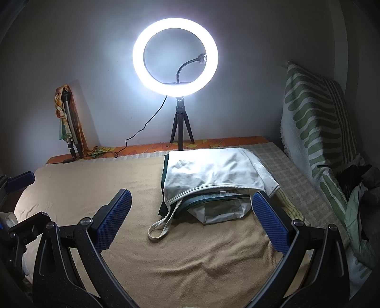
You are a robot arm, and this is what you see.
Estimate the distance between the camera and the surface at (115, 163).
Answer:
0.471 m
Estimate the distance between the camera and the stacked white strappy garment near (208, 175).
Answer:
0.353 m
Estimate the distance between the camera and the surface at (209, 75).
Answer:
0.407 m
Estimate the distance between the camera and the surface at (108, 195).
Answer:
0.346 m
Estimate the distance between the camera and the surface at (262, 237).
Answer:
0.255 m
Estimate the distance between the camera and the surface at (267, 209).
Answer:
0.087 m
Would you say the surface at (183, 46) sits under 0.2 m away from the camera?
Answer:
no
